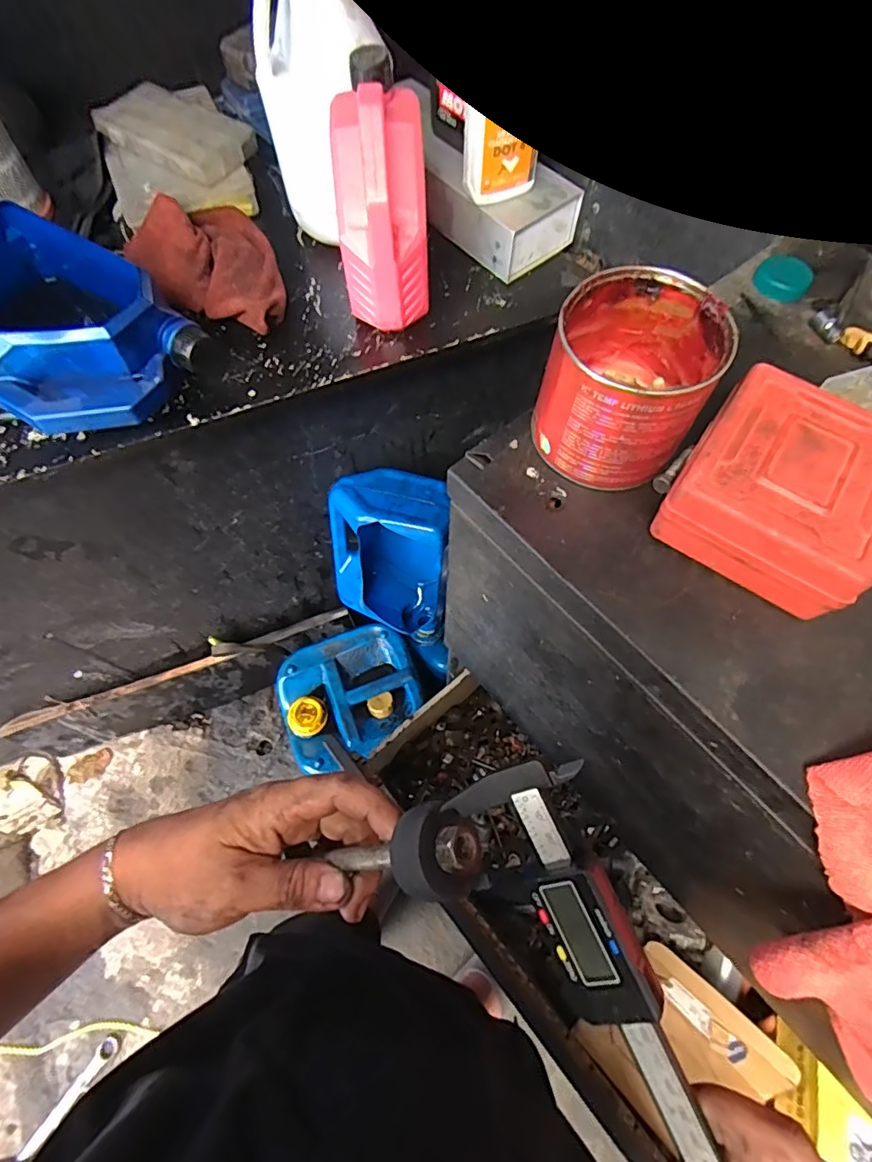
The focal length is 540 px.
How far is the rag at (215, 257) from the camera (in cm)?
68.3
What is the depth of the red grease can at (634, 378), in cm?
34.6
